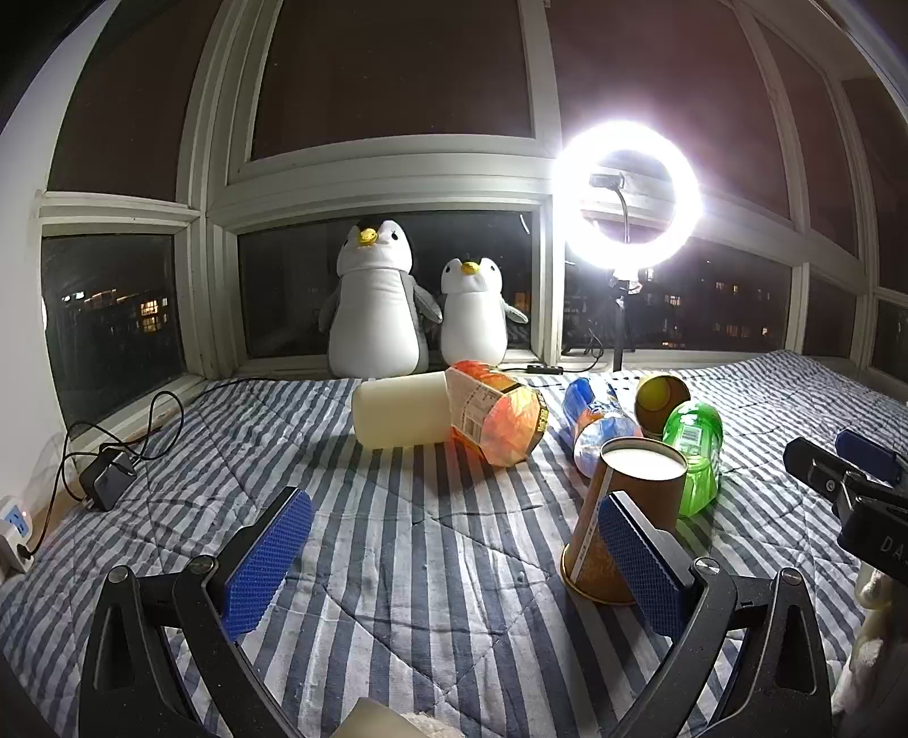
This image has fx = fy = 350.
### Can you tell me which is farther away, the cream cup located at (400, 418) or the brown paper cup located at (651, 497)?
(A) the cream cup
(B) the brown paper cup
(A)

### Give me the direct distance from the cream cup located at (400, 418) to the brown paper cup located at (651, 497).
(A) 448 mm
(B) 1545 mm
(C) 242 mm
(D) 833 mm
(C)

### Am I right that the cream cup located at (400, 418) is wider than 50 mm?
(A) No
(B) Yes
(B)

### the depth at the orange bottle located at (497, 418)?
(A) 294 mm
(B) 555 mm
(A)

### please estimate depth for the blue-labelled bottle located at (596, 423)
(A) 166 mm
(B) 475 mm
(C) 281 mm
(C)

